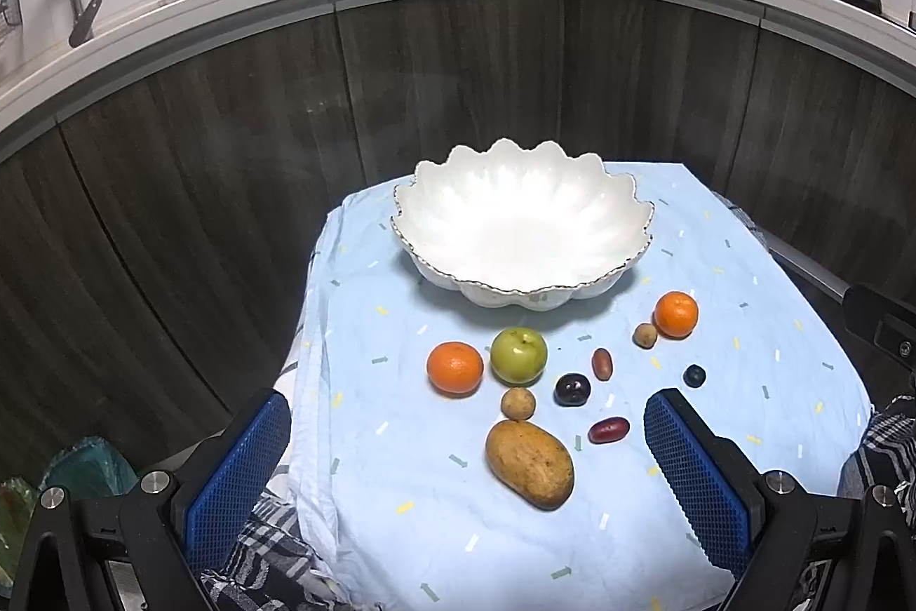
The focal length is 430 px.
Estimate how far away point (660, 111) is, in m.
0.643
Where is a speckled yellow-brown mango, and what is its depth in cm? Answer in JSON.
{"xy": [530, 463], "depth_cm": 27.0}
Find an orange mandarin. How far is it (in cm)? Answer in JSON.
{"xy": [454, 367], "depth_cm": 33.5}
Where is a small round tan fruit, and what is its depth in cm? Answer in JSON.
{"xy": [516, 403], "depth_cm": 32.3}
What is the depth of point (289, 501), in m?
0.268
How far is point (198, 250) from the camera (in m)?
0.532
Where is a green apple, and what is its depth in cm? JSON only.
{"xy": [519, 354], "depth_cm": 33.7}
